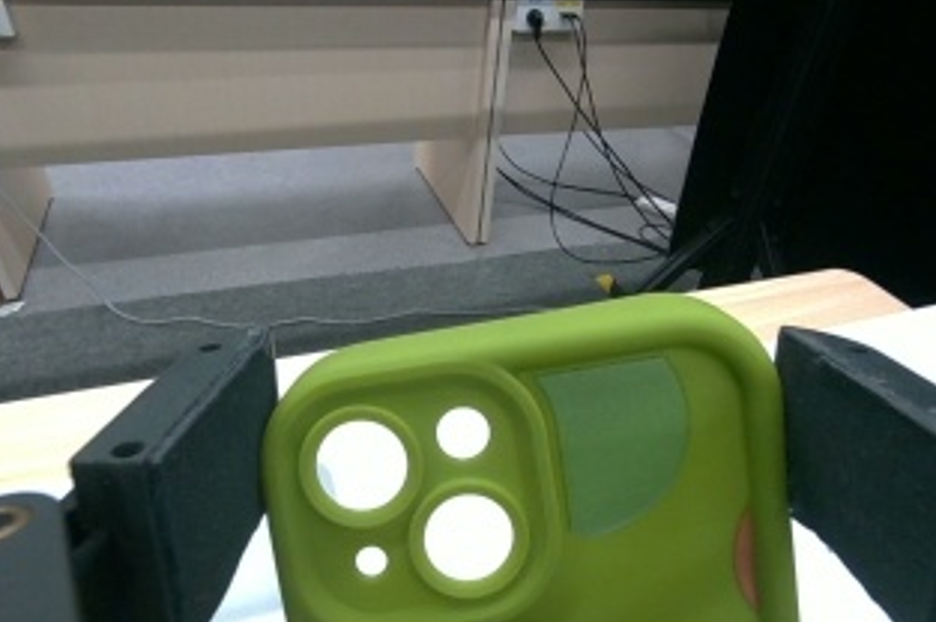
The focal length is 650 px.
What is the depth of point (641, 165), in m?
2.355
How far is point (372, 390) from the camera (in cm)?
8.8
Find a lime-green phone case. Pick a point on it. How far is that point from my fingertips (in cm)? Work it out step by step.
Where the fingertips would meet: pixel (523, 360), depth ≈ 11.4 cm
Lime-green phone case: pixel (611, 399), depth ≈ 8.8 cm
Forward = object depth - fingertip depth = 8.8 - 11.4 = -2.6 cm
Right of the fingertips ≈ 1.0 cm
Down from the fingertips ≈ 0.4 cm
Distance = √(forward² + right² + down²) = √((-2.6)² + 1.0² + 0.4²) = 2.8 cm
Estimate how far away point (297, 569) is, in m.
0.090
